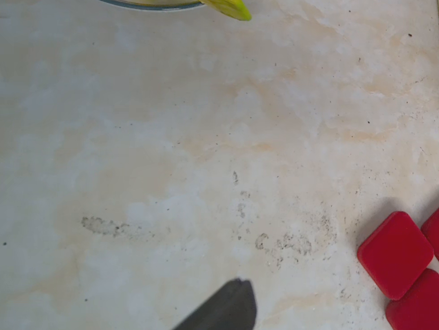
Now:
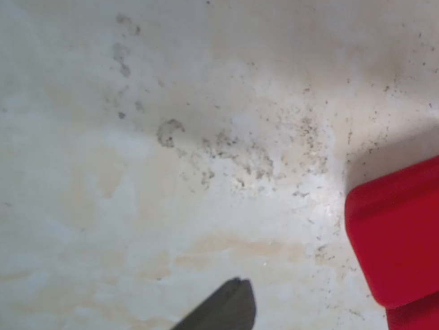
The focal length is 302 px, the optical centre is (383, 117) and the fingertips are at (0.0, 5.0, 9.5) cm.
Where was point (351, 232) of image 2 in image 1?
[363, 260]
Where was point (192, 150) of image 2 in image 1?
[272, 247]
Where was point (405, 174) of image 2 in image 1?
[376, 228]
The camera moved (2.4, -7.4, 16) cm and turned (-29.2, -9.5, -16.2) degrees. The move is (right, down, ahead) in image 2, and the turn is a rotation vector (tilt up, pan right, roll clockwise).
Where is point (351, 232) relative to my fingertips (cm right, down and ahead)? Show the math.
Match in image 1: (363, 260)
Lens distortion: small, but non-square pixels can throw off triangulation
Estimated depth ≈ 12.7 cm
Right of the camera ≈ -1.4 cm
Down from the camera ≈ 4.5 cm
Offset = (right, down, depth) - fingertips = (-1.4, 4.5, 12.7) - (0.0, 5.0, 9.5) = (-1.4, -0.5, 3.2) cm
Between the fingers? no
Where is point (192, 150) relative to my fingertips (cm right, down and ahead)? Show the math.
Match in image 1: (272, 247)
Lens distortion: small
Corrected for the turn = (272, 247) rotated by (29.2, 9.5, 16.2) degrees = (323, 60)
Shift in x = 323 - 192 = 131 px
Pixels from centre = 323 - 383 = -60 px
Depth = (focal length * move right - pixels from centre * move ahead) / shift = (302 * 2.4 - (-60) * 16) / 131 = (724.8 - (-960)) / 131 = 1684.8 / 131 = 12.9 cm
Right of the camera = (x - centre x) * depth / focal length = (192 - 383) * 12.9 / 302 = -8.2 cm
Down from the camera = (y - centre y) * depth / focal length = (150 - 117) * 12.9 / 302 = 1.4 cm
Offset = (right, down, depth) - fingertips = (-8.2, 1.4, 12.9) - (0.0, 5.0, 9.5) = (-8.2, -3.6, 3.4) cm
Between the fingers? no
